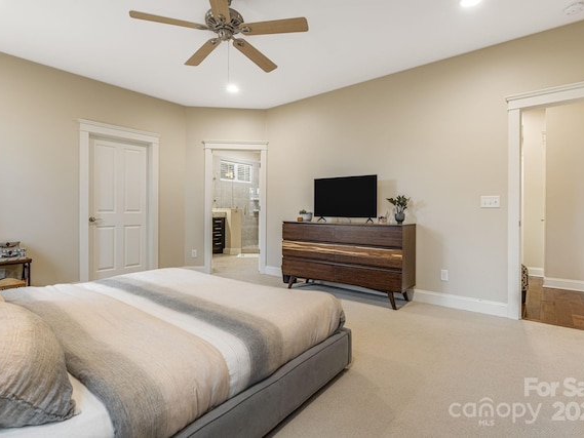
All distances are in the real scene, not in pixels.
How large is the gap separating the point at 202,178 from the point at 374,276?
3.25 m

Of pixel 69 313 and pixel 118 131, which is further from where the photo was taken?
pixel 118 131

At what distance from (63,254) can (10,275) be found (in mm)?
519

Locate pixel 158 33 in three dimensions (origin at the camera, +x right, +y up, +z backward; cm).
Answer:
(-128, 179, -302)

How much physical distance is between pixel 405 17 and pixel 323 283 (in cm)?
330

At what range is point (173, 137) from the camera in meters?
5.02

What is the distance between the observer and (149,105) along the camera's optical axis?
15.5 feet

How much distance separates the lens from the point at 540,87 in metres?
2.86

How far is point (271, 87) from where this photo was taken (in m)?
4.29

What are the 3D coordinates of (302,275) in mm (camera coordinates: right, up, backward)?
(144, -752, -4107)

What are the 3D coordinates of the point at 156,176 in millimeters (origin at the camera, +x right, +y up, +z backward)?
(-2066, 644, -4802)

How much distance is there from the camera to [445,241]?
3415mm

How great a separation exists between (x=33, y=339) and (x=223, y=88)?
4.05 metres

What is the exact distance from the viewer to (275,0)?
98.8 inches

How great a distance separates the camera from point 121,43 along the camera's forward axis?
323cm

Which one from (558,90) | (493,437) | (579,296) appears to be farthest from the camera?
(579,296)

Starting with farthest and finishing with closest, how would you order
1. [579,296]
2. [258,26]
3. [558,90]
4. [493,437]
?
[579,296]
[558,90]
[258,26]
[493,437]

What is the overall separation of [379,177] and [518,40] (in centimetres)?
191

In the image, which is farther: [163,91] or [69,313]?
[163,91]

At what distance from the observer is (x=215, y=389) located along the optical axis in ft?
3.76

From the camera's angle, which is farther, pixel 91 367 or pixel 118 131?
pixel 118 131

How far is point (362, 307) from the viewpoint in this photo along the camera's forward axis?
342cm

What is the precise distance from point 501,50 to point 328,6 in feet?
6.16
